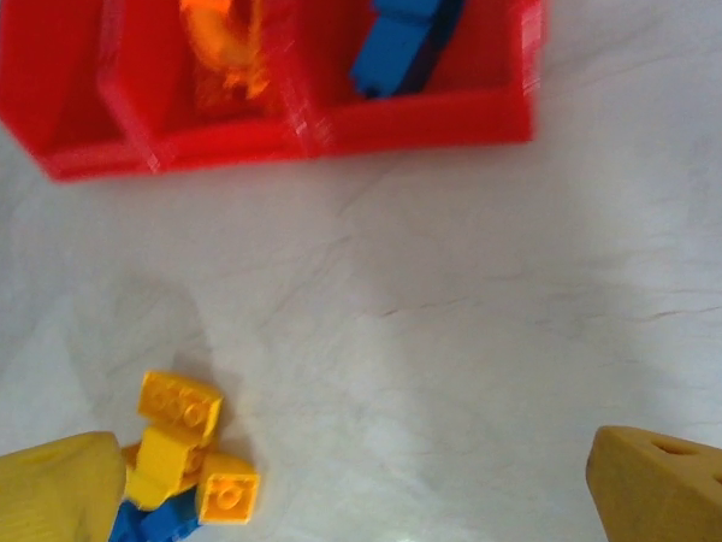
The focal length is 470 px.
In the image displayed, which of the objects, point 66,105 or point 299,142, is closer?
point 299,142

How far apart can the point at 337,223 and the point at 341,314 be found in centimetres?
5.8

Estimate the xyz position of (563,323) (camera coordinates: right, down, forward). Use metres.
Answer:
(0.106, 0.027, 0.248)

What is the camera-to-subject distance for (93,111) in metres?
0.389

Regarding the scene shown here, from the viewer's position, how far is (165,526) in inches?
11.77

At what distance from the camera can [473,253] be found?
269 millimetres

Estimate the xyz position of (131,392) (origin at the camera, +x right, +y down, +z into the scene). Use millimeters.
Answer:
(-179, 94, 360)

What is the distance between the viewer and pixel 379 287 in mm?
289

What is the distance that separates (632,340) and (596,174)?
0.086m

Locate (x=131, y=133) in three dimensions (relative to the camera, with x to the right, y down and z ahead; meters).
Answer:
(-0.150, -0.090, 0.304)

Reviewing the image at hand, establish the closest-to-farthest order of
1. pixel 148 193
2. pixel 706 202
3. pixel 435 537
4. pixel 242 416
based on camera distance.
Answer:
1. pixel 706 202
2. pixel 435 537
3. pixel 242 416
4. pixel 148 193

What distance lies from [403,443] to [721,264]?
185 millimetres

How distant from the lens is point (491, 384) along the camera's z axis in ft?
0.852

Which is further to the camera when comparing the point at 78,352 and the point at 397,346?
the point at 78,352

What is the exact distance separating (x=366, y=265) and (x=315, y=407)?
0.315 ft

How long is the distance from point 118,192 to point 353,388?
257 millimetres

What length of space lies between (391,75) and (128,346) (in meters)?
0.282

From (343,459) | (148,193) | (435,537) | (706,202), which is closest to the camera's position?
(706,202)

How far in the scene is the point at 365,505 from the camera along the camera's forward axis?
0.922 ft

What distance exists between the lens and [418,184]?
285 millimetres

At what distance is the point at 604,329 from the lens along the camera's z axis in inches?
9.48

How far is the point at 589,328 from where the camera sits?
0.799 ft

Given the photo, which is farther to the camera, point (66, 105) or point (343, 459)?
point (66, 105)
